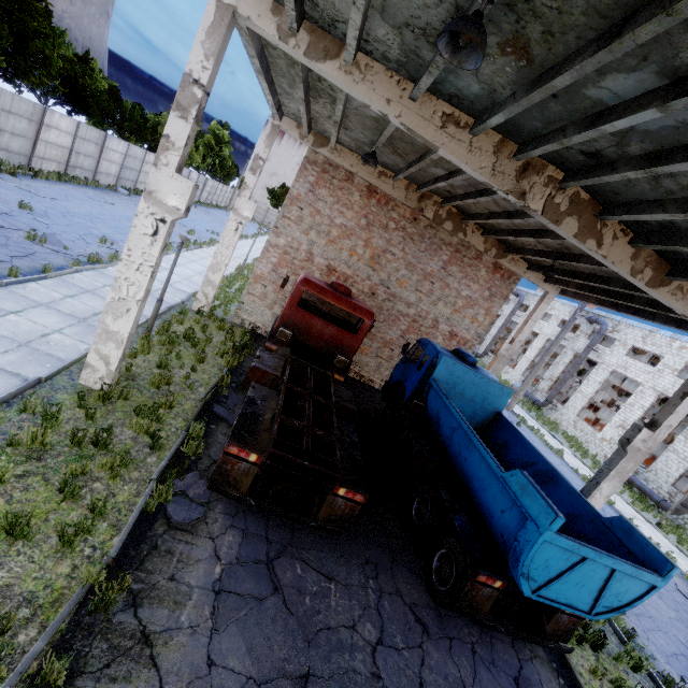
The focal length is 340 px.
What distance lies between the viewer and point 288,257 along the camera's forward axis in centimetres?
1438

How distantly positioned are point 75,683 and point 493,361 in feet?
52.1

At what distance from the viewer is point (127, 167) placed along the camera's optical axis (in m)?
28.7

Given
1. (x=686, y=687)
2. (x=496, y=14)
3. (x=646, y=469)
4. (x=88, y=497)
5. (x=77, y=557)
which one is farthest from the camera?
(x=646, y=469)

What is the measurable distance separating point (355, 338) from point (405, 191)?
20.2ft

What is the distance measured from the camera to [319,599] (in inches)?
227

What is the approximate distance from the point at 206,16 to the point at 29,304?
8.10 meters

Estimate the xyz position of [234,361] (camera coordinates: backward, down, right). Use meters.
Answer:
(-10.91, 0.56, -3.46)

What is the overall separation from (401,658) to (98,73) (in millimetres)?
39344

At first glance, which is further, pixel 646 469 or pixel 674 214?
pixel 646 469

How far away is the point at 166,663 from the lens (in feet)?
13.5

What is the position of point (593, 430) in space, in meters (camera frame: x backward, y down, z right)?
(-29.44, 7.41, 21.39)

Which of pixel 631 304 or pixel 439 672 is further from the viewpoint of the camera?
pixel 631 304

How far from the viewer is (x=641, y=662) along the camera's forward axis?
26.7 feet

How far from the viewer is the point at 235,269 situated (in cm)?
2283

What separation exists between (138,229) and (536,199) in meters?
7.80

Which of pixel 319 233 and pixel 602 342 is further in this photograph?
pixel 602 342

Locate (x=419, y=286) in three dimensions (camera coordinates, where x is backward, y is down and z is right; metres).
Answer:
(-15.18, -2.54, 3.34)

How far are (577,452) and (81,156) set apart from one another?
4162cm

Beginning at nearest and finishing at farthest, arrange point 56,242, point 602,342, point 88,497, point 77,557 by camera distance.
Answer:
1. point 77,557
2. point 88,497
3. point 56,242
4. point 602,342

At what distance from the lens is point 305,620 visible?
5363 mm

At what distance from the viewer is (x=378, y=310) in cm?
1539

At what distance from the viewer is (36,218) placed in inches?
555
